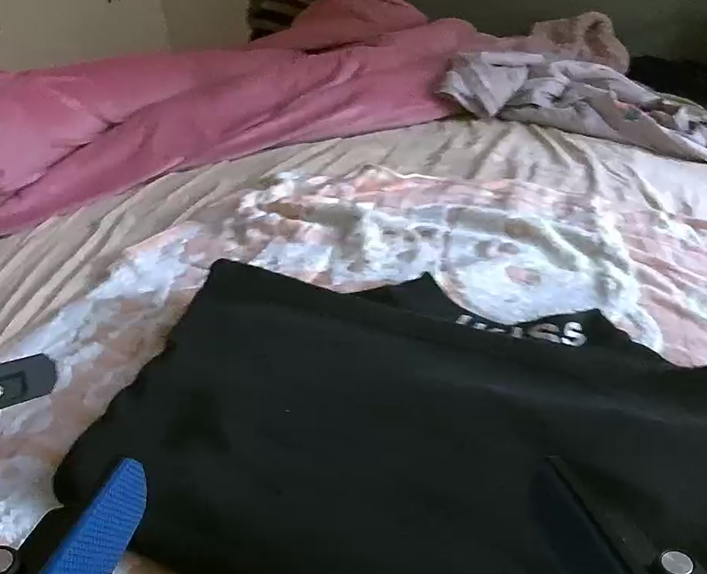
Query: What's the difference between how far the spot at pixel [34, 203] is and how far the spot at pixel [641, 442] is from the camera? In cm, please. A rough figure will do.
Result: roughly 47 centimetres
